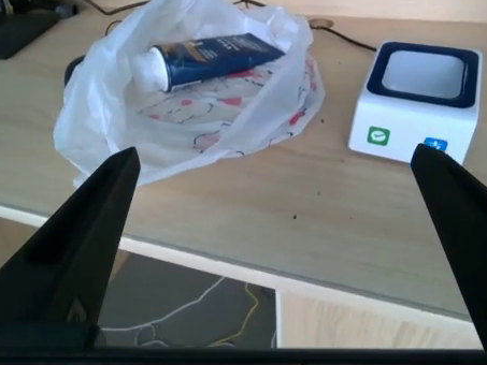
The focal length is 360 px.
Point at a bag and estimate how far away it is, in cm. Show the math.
Location: (221, 118)
Edge pixels: (61, 114), (311, 40)
Size in pixels = √((311 - 61)² + (114 - 40)²) = 261 px
Real size ≈ 32.1 cm
Depth = focal length · real size / size in pixels = 360 · 32.1 / 261 = 44.3 cm
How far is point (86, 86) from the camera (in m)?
0.36
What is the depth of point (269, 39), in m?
0.54
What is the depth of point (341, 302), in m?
0.27
